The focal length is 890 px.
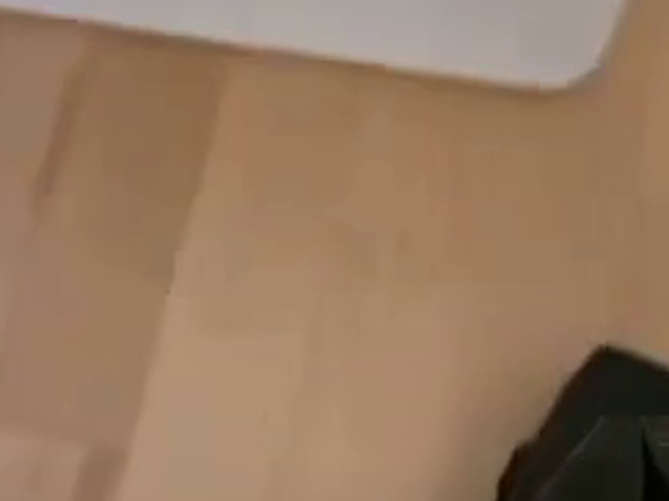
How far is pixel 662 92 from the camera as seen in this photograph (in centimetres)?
28.9

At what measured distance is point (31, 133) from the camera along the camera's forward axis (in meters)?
0.324

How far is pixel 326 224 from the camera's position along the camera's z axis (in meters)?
0.297

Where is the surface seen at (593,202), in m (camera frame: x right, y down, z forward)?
(0.084, -0.016, 0.283)

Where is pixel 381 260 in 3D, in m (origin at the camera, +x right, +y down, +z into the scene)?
(0.016, 0.003, 0.290)

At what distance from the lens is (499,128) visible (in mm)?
296

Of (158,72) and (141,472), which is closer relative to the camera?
(141,472)

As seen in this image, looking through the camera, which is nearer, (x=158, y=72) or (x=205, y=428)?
(x=205, y=428)

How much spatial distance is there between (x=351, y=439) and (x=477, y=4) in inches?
6.02

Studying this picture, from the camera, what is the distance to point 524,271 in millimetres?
281

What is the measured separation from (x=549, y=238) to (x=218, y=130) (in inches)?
4.54

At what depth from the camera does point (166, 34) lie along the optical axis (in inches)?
12.84

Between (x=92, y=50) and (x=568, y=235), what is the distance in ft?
0.568

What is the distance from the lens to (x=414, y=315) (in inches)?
11.16

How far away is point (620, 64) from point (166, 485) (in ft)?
0.654

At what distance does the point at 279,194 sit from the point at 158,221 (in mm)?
40

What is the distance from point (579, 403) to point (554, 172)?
8.0cm

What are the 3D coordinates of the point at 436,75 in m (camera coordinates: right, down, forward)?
(0.035, -0.059, 0.305)

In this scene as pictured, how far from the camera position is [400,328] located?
0.929ft

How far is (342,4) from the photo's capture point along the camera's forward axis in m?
0.318
